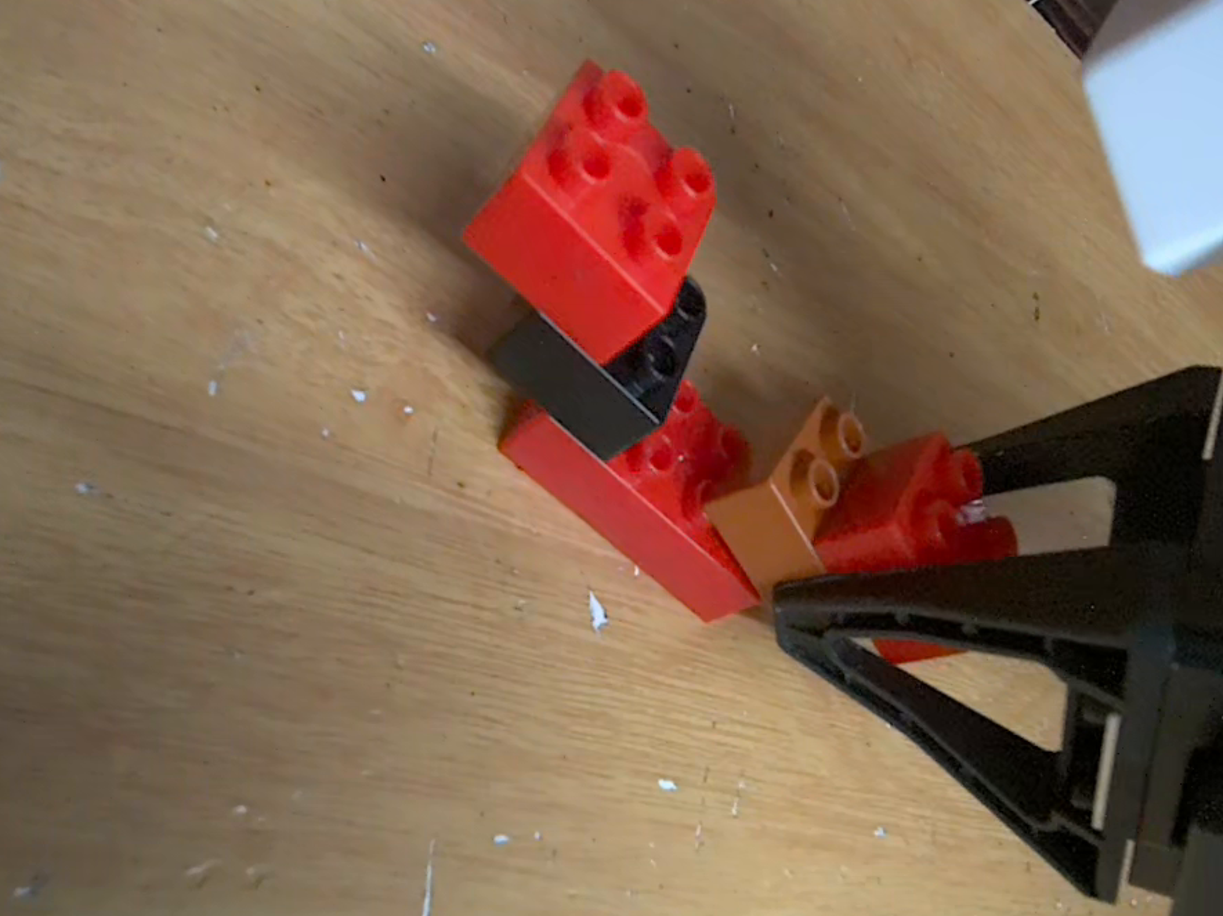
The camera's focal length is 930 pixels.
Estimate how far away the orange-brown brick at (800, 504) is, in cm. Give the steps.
Real size ≈ 3.5 cm
Opposite edges: (738, 562), (864, 447)
Size in the image = √((864 - 738)² + (562 - 447)²) = 171 px
Distance from the camera = focal length × real size / size in the image = 930 × 3.5 / 171 = 19.0 cm
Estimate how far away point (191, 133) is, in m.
0.172
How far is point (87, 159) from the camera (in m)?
0.158
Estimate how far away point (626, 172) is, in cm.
16.0
